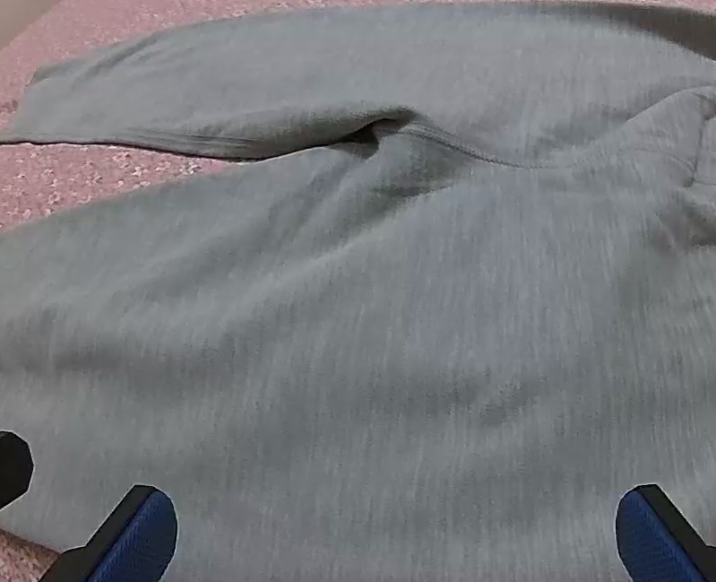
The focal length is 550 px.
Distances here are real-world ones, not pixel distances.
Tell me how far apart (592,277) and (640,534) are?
12.5cm

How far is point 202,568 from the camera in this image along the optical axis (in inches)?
6.41

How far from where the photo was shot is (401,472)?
0.562 feet

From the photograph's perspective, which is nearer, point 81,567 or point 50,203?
point 81,567

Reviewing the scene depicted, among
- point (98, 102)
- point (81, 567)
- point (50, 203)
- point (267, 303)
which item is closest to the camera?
point (81, 567)

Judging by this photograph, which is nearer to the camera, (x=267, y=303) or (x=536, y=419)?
(x=536, y=419)

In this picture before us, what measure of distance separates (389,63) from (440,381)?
9.12 inches

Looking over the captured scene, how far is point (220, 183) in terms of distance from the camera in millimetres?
276

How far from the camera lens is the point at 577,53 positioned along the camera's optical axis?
12.45 inches

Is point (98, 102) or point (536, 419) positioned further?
point (98, 102)

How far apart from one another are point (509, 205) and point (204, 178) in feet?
0.517

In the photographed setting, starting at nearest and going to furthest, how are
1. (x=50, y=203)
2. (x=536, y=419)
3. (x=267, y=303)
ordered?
1. (x=536, y=419)
2. (x=267, y=303)
3. (x=50, y=203)

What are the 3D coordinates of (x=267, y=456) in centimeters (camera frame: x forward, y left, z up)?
(18.2, 3.2, -5.7)

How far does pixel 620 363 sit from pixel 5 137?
50.0 centimetres

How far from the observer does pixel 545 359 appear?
0.183m

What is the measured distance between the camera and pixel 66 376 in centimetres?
22.0

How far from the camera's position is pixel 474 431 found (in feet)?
0.572

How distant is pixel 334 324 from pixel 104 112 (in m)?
0.294

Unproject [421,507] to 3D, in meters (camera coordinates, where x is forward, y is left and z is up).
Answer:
(0.164, -0.020, -0.068)

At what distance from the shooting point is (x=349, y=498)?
16.9 cm

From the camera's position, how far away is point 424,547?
0.156 meters

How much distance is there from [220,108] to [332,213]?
0.145 metres

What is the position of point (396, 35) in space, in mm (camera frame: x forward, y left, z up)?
(362, -25, 182)
